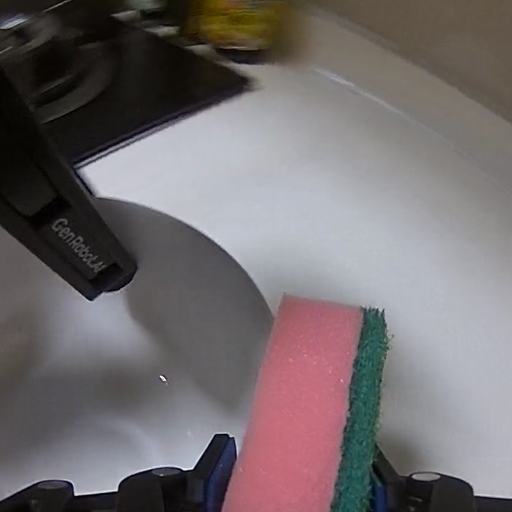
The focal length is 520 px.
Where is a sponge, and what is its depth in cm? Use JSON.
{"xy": [299, 492], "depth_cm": 10.5}
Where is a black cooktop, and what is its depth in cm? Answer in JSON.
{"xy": [159, 82], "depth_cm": 38.9}
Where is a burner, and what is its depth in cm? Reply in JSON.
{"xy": [58, 69], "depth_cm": 34.8}
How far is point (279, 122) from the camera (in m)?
0.395
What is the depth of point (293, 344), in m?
0.129
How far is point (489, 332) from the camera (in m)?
0.307
